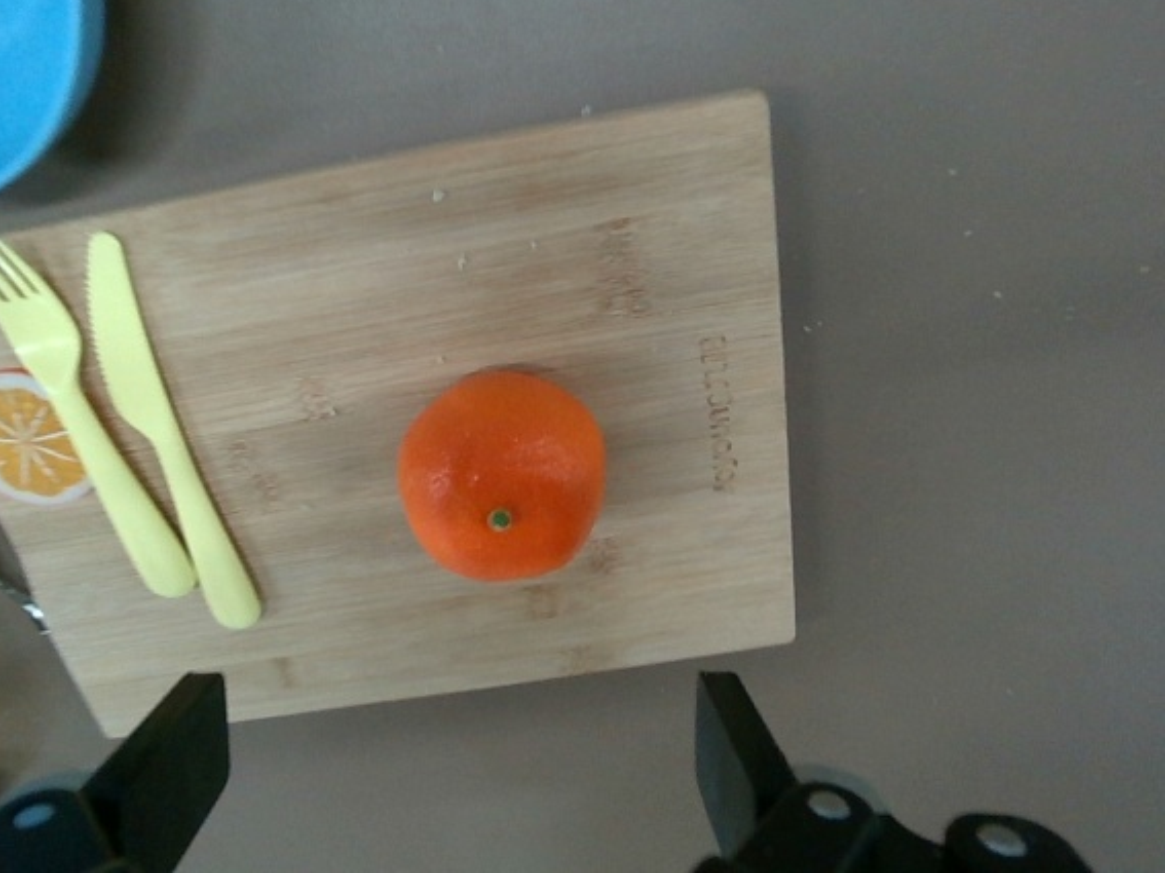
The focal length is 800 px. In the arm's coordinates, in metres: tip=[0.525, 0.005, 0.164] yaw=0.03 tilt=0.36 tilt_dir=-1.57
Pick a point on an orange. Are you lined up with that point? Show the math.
Orange: at (500, 463)
Where the gripper would land: (484, 437)
Error right in the picture ≈ 0.005 m
Error up in the picture ≈ -0.007 m
Picture right, in the arm's axes = (cos(yaw), sin(yaw)) = (cos(0.03), sin(0.03)) = (1.000, 0.030)
Picture up, in the arm's axes = (-sin(yaw), cos(yaw)) = (-0.030, 1.000)
Move = error right × picture right + error up × picture up = 0.005 × (1.000, 0.030) + (-0.007) × (-0.030, 1.000) = (0.005, -0.007) m
New position = tip + move = (0.525, 0.005) + (0.005, -0.007) = (0.530, -0.002) m
Distance to move = √(0.005² + (-0.007)²) = 0.009 m
Lined up (within 0.02 m)? 0.009 < 0.02, so yes
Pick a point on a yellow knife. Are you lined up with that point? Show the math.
Yellow knife: at (126, 358)
Where the gripper would land: (484, 437)
Error right in the picture ≈ -0.135 m
Error up in the picture ≈ 0.013 m
Picture right, in the arm's axes = (cos(yaw), sin(yaw)) = (cos(0.03), sin(0.03)) = (1.000, 0.030)
Picture up, in the arm's axes = (-sin(yaw), cos(yaw)) = (-0.030, 1.000)
Move = error right × picture right + error up × picture up = -0.135 × (1.000, 0.030) + 0.013 × (-0.030, 1.000) = (-0.135, 0.009) m
New position = tip + move = (0.525, 0.005) + (-0.135, 0.009) = (0.390, 0.014) m
Distance to move = √((-0.135)² + 0.009²) = 0.135 m
Lined up (within 0.02 m)? 0.135 ≥ 0.02, so no
